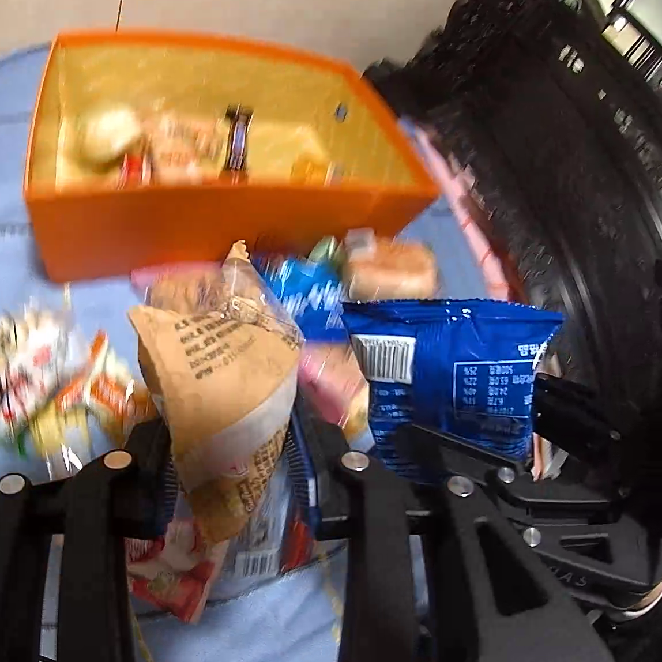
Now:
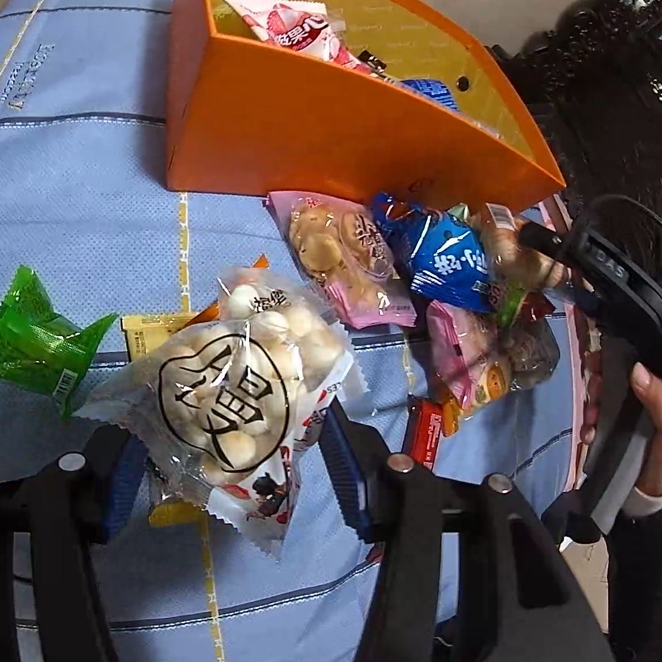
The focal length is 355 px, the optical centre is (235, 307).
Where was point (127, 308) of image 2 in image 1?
hidden
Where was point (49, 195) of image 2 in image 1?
out of view
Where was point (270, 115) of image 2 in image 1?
[96, 224]
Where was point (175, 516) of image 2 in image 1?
hidden
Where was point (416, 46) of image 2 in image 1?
[287, 88]
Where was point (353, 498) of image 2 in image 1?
on the gripper
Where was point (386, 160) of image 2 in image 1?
[216, 227]
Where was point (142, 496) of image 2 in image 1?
hidden
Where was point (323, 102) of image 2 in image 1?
[129, 205]
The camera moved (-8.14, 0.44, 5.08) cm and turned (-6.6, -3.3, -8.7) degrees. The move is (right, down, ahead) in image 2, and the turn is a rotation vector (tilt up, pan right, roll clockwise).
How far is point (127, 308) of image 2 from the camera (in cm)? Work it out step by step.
In image 1: hidden, so can't triangulate
Estimated depth ≈ 18.8 cm
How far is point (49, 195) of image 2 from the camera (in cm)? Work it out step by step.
In image 1: out of view, so can't triangulate
Estimated depth ≈ 18.8 cm
